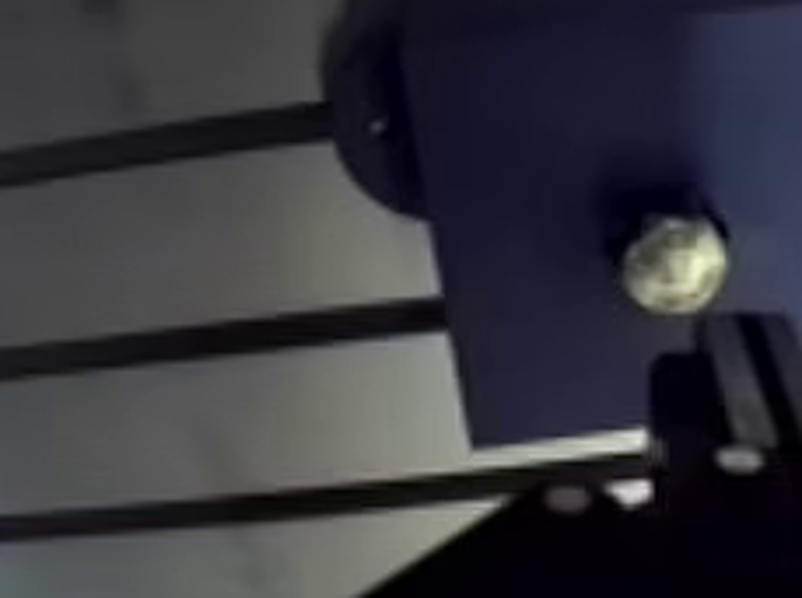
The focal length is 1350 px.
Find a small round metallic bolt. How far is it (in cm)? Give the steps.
Position in the image: (674, 257)
Edges: (621, 264), (726, 264)
Size in pixels = 726 − 621 = 105 px
Physical size ≈ 1.7 cm
Depth = focal length × physical size ÷ size in pixels = 1350 × 1.7 ÷ 105 = 21.9 cm
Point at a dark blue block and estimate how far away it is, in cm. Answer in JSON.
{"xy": [649, 47], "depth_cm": 20.2}
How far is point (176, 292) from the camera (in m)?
0.30
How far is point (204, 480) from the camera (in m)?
0.32
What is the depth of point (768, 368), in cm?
15.9
